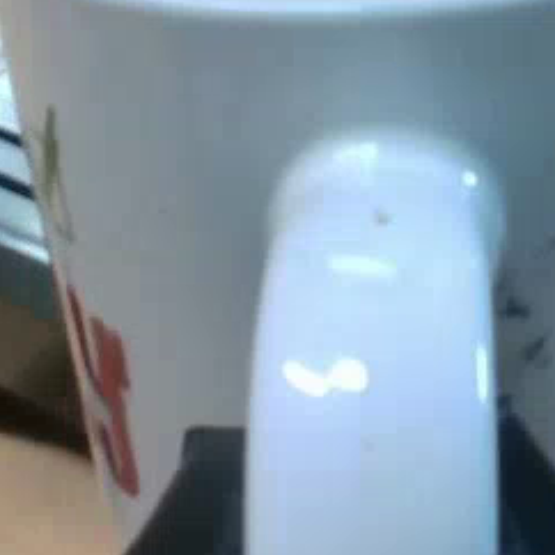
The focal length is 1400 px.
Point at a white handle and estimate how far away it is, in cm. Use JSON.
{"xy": [372, 427], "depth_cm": 8.9}
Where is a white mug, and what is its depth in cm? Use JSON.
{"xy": [402, 40], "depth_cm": 11.6}
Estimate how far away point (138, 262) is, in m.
0.135
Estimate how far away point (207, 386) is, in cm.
13.9
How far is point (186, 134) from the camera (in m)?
0.123
